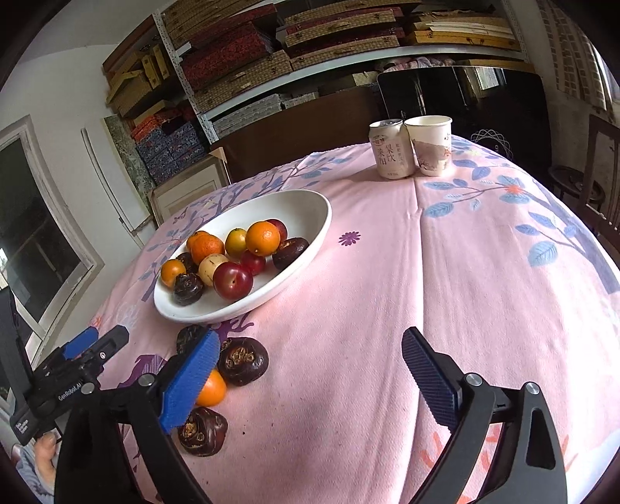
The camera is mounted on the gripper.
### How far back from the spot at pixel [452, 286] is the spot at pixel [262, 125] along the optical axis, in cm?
~87.9 centimetres.

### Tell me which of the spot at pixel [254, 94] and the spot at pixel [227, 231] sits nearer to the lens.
The spot at pixel [227, 231].

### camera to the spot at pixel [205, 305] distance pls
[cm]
~25.3 centimetres.

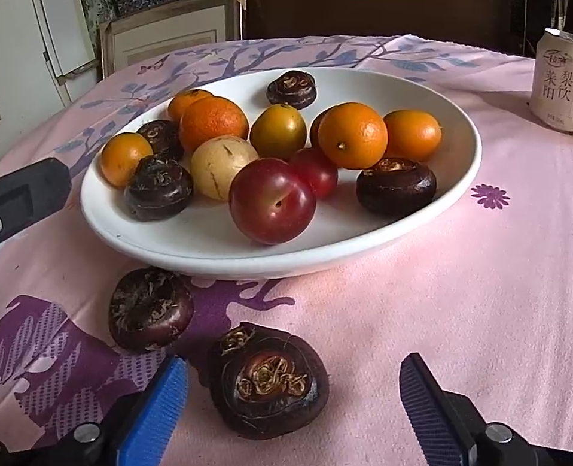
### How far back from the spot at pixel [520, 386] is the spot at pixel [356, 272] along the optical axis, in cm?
~5.9 centimetres.

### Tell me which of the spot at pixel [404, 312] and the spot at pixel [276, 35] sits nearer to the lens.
The spot at pixel [404, 312].

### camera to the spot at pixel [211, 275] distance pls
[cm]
~14.6 centimetres.

